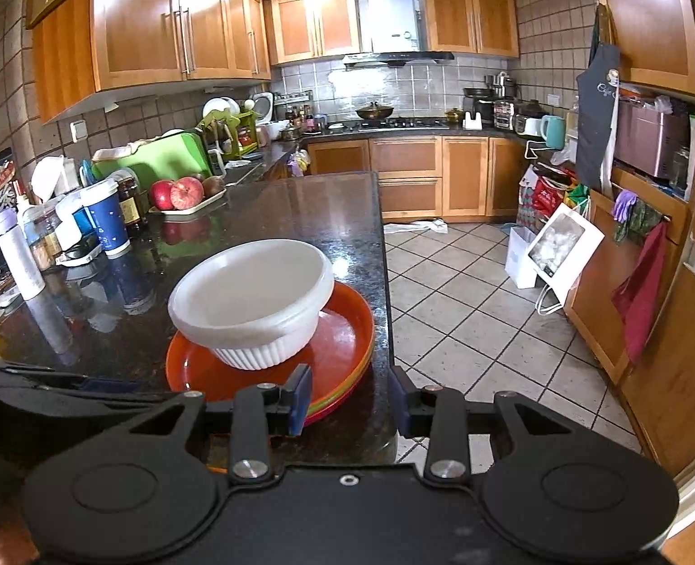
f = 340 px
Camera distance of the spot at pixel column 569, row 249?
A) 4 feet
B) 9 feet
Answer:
A) 4 feet
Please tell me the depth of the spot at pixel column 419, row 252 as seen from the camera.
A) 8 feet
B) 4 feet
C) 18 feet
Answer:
A) 8 feet
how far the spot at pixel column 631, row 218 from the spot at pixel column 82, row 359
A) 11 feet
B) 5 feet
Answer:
B) 5 feet
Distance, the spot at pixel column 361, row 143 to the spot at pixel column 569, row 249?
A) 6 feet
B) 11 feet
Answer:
A) 6 feet
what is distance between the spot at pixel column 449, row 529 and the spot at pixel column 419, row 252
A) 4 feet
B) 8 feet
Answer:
B) 8 feet
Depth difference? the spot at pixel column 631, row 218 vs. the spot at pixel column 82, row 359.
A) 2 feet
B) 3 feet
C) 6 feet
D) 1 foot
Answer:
A) 2 feet
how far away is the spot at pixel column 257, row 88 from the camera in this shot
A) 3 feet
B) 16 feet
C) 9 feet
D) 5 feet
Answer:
C) 9 feet
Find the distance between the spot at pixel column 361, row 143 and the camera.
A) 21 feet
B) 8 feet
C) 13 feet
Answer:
B) 8 feet
